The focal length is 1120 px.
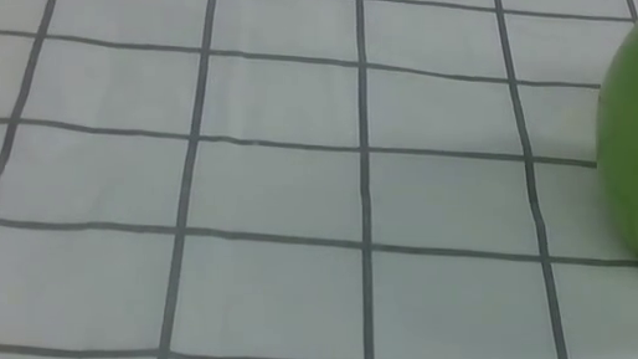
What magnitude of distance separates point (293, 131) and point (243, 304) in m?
0.068

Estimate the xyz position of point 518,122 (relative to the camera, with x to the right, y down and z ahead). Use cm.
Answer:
(6.0, -1.7, 33.6)

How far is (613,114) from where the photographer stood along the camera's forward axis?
276 mm

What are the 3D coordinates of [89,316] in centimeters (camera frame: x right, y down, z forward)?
(-5.3, 3.2, 26.3)

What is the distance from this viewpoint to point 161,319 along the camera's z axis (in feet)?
0.867

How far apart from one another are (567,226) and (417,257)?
0.150ft

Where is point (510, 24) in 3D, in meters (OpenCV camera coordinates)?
(0.064, -0.052, 0.374)

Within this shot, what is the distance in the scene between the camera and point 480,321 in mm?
274

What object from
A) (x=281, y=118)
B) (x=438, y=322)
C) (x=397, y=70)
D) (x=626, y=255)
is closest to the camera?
(x=438, y=322)

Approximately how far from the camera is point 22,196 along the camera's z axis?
11.45 inches

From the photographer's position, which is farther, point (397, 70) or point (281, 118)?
point (397, 70)

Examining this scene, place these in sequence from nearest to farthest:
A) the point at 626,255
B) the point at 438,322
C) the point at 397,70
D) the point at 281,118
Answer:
the point at 438,322, the point at 626,255, the point at 281,118, the point at 397,70

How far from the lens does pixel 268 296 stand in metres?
0.274

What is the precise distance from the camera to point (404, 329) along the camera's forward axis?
270 mm

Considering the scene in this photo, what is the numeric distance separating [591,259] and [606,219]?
0.017 meters

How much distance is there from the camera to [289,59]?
34.7cm

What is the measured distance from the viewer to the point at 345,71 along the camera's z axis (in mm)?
346

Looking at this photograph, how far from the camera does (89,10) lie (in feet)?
1.164

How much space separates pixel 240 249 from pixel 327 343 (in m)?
0.037

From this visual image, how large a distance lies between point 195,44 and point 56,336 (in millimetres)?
120

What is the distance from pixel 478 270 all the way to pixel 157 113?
0.334 feet

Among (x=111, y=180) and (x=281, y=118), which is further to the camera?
(x=281, y=118)
